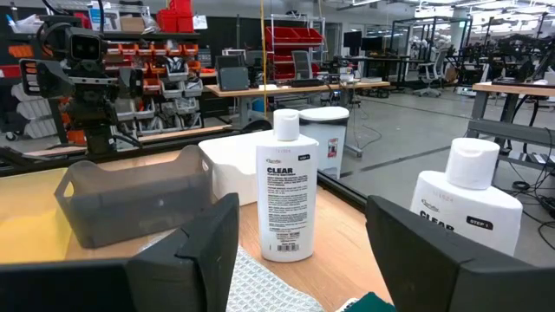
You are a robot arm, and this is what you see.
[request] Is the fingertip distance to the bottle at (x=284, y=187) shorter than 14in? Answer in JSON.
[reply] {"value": true}
